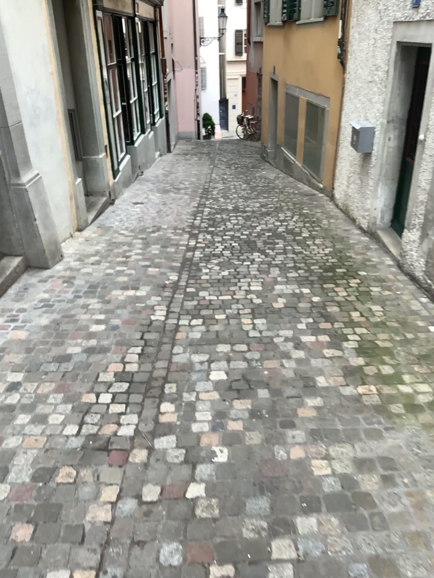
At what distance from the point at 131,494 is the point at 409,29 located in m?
4.30

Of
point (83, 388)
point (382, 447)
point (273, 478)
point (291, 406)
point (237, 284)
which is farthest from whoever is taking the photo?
point (237, 284)

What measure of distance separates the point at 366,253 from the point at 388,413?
9.18 ft

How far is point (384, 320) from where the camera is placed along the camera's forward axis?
3453 mm

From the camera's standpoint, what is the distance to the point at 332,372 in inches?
111

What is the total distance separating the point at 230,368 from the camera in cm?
293

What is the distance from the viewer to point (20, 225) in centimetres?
429

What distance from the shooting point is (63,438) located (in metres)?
2.34

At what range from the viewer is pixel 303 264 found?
4.68 metres

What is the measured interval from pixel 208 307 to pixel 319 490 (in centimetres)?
196

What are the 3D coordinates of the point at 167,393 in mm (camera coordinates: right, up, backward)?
(-272, -615, -2707)

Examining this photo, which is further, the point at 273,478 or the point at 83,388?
the point at 83,388

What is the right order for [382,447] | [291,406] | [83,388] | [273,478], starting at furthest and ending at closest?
[83,388] > [291,406] > [382,447] > [273,478]

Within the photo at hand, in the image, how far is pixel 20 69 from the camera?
426 centimetres

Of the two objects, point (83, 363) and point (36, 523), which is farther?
point (83, 363)

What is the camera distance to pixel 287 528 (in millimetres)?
1835

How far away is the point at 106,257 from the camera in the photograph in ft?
15.9

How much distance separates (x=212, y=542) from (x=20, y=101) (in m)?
3.78

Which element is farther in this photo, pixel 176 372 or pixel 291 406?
pixel 176 372

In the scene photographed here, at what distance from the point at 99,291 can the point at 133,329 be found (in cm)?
78

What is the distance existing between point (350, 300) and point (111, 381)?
200 cm

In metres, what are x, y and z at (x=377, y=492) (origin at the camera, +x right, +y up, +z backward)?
(0.66, -0.85, -1.98)

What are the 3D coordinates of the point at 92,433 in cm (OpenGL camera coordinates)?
(-60, -74, -238)
